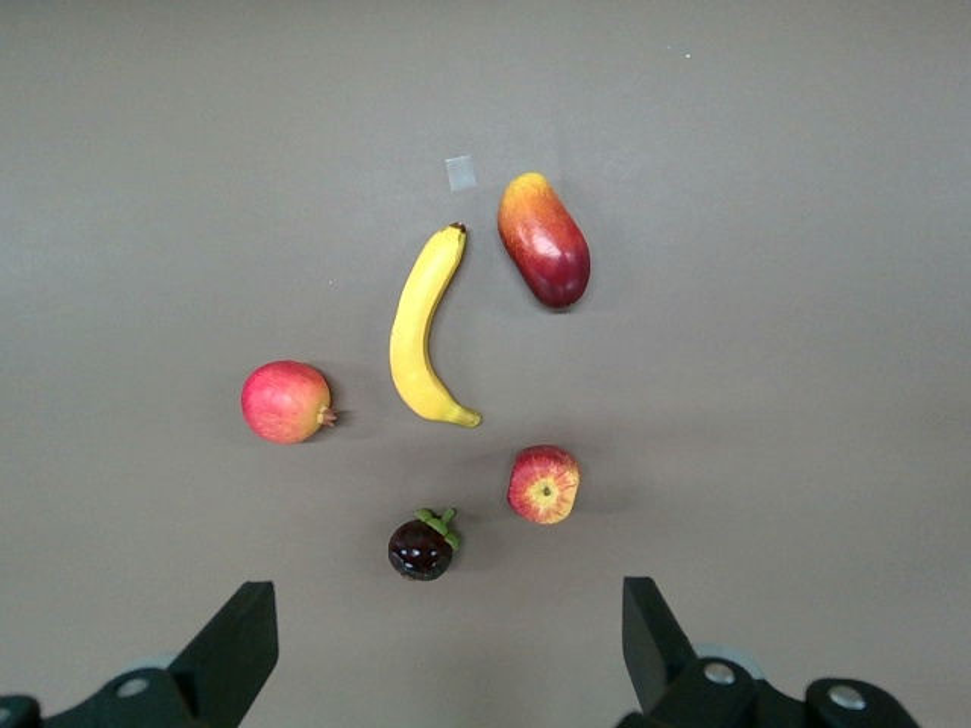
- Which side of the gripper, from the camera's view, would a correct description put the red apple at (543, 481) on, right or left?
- Right.
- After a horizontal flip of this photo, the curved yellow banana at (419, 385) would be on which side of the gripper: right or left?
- Right.
